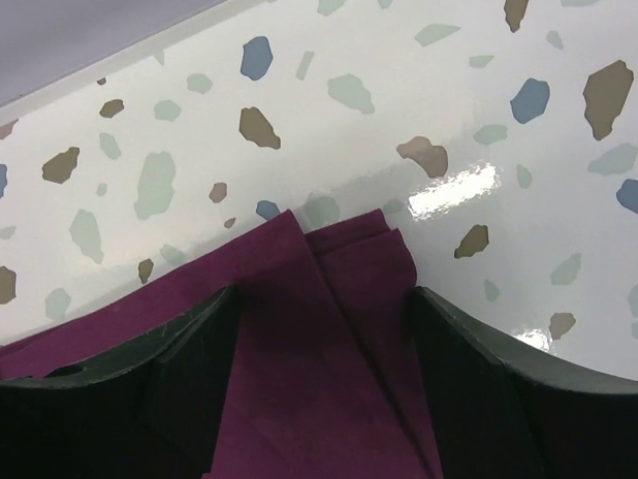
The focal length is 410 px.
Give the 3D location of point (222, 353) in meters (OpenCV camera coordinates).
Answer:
(-0.030, 0.035, 0.124)

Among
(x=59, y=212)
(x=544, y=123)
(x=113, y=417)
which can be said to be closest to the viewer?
(x=113, y=417)

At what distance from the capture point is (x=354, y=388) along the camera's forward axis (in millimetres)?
151

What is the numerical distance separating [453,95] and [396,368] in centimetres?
10.2

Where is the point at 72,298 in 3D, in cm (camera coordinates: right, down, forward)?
(-10.1, 2.4, 16.7)

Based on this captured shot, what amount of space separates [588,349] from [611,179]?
6.3 centimetres

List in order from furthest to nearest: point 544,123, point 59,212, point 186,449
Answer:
point 59,212 > point 544,123 > point 186,449

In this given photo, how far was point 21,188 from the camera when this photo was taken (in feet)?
0.55

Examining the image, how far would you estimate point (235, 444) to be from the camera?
159 mm

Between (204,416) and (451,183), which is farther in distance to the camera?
(451,183)

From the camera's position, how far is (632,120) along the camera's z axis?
13.9 cm

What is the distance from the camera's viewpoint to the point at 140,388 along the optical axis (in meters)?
0.07

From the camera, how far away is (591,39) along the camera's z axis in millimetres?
139

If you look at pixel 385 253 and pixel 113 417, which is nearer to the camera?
pixel 113 417

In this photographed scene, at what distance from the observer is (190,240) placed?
0.525 ft

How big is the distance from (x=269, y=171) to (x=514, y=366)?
0.359ft

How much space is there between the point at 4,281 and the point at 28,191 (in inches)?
1.55

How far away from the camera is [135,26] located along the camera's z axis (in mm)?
158

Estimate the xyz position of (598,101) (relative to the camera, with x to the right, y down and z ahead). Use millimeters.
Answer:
(98, -49, 140)

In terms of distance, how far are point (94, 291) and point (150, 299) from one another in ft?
0.09

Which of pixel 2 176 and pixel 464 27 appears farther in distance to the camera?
pixel 2 176

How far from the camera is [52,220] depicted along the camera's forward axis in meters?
0.17

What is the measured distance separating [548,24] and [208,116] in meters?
0.13
